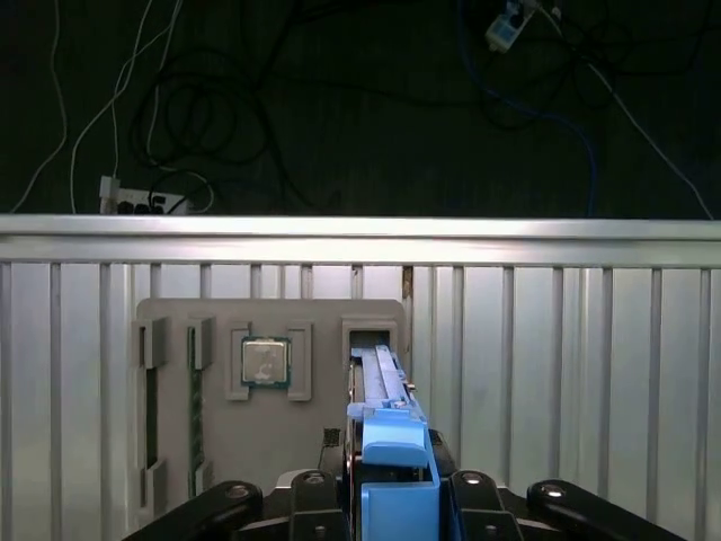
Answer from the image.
Q: Determine whether point (161, 458) is located at a distance greater than 60 centimeters from the camera. Answer in JSON.
A: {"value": false}
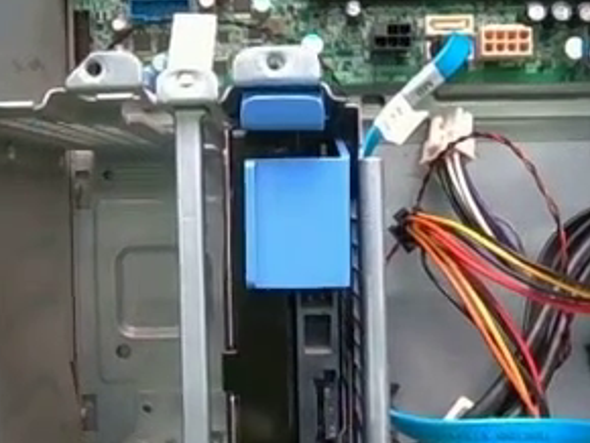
Q: Determine whether point (468, 425) is located at a distance greater than 30 centimeters from the camera. Answer in JSON.
A: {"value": false}
